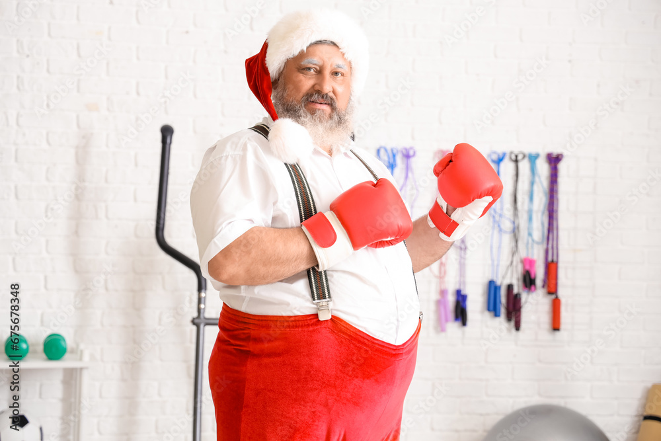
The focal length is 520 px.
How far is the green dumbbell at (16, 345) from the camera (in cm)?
218.6
